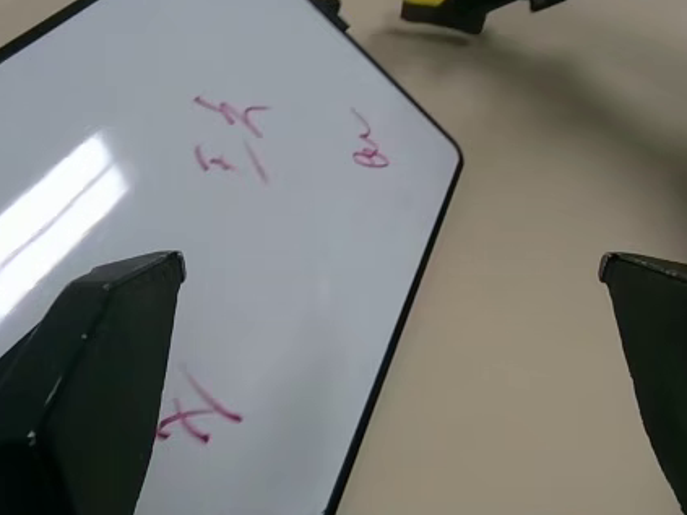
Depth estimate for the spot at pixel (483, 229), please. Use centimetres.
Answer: Estimated at 33.0 cm.
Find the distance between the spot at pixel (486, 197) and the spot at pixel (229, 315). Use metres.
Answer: Looks like 0.177 m.
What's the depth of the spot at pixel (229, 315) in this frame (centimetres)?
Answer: 23.0 cm, roughly.
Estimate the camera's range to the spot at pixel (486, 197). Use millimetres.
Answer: Somewhere near 349 mm.
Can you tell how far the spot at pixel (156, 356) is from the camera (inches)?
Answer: Approximately 3.6 in.
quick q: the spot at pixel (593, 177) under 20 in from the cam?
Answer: Yep
